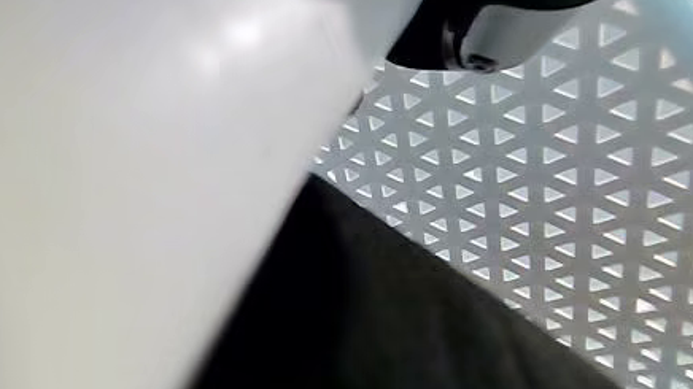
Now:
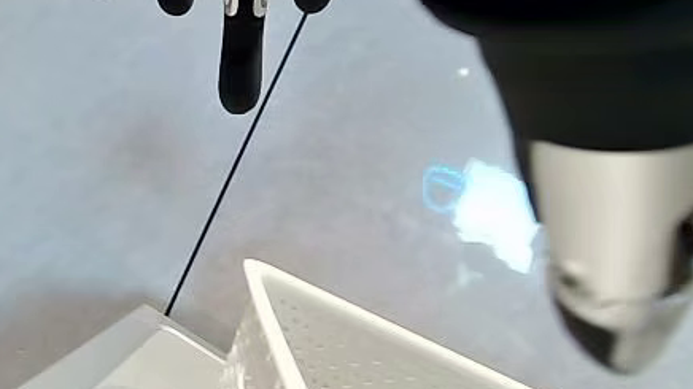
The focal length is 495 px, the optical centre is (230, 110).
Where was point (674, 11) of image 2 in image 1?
on the gripper
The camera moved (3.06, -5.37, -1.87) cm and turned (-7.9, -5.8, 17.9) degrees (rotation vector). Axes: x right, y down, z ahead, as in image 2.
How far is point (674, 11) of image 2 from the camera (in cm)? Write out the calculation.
Same point in image 1: it moves with the camera, so can't triangulate
Depth by eye ≈ 7.0 cm
